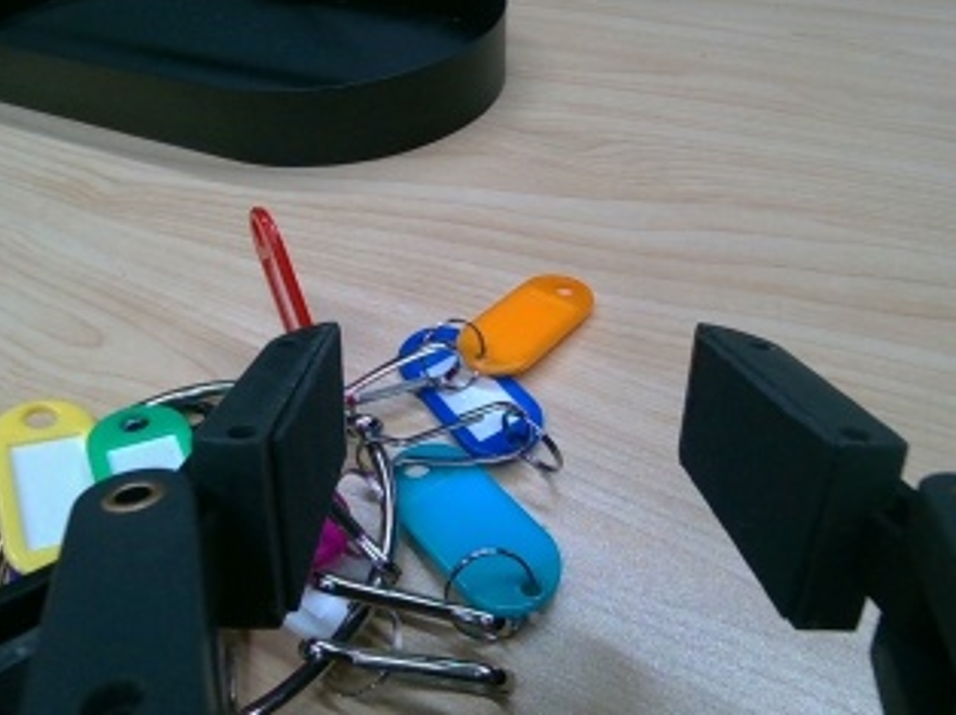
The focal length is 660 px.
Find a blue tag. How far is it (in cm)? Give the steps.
Position in the image: (473, 530)
Opposite edges: (404, 463), (544, 603)
Size in the image = sqrt((544 - 404)**2 + (603 - 463)**2) = 198 px
Real size ~ 4.3 cm
Distance from the camera = focal length * real size / size in the image = 660 * 4.3 / 198 = 14.3 cm
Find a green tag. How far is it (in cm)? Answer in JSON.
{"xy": [138, 439], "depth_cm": 14.8}
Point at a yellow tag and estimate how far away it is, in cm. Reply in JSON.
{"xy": [38, 433], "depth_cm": 14.9}
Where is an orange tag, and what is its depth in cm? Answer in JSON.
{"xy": [522, 327], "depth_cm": 17.7}
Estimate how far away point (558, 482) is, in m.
0.15
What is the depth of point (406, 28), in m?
0.33
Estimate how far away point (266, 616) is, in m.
0.07
